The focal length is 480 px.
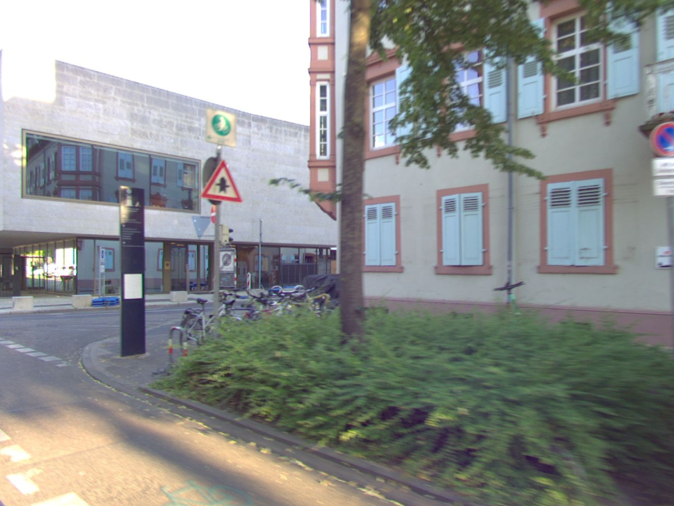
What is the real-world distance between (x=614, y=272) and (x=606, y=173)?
1803mm

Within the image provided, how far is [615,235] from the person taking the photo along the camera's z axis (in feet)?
28.2

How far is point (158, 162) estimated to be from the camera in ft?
125

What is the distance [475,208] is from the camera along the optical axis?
34.7 feet

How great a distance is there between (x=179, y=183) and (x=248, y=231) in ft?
46.0

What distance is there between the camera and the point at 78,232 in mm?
22447

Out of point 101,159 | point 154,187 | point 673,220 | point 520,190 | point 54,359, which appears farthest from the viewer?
point 154,187

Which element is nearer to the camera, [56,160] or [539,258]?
[539,258]

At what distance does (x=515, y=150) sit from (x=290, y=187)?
371 cm

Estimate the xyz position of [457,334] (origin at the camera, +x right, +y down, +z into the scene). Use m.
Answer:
(1.56, 1.02, 6.03)

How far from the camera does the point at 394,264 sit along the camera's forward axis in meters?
12.3

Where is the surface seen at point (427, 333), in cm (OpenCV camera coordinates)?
(122, 104, 627)

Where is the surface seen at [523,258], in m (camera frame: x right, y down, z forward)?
(3.95, 0.11, 9.84)

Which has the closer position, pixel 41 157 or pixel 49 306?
pixel 49 306

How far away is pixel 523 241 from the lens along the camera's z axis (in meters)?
9.85

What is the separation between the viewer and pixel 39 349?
9.61 meters

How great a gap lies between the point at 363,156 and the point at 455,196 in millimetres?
6043

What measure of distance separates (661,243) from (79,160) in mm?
35818

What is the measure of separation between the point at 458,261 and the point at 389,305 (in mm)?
2367

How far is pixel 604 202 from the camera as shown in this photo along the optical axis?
8.76 m

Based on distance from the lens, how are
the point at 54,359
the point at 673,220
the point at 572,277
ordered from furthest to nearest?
the point at 572,277, the point at 54,359, the point at 673,220

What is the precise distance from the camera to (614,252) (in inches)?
339

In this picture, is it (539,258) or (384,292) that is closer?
(539,258)
